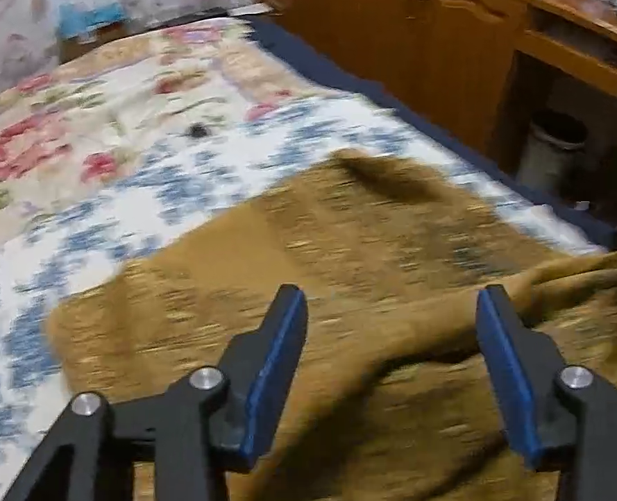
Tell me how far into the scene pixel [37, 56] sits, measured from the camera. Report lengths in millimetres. Roughly 1490 mm
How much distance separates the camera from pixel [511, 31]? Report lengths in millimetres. Roughly 999 mm
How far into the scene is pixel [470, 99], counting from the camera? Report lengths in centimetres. Roughly 125.8 cm
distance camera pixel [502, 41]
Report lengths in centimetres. Roughly 103.6 cm
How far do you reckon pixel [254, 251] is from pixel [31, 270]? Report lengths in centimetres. Roughly 18.8 cm
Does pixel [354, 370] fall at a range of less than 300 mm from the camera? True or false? True
